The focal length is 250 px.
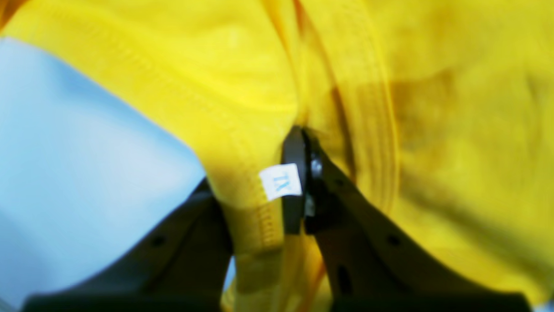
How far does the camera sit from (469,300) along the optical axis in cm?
3.9

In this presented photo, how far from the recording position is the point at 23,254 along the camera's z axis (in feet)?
0.60

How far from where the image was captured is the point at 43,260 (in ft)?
0.60

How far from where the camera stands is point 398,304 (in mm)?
38

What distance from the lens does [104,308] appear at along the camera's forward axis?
0.125ft

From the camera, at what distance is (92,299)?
39mm
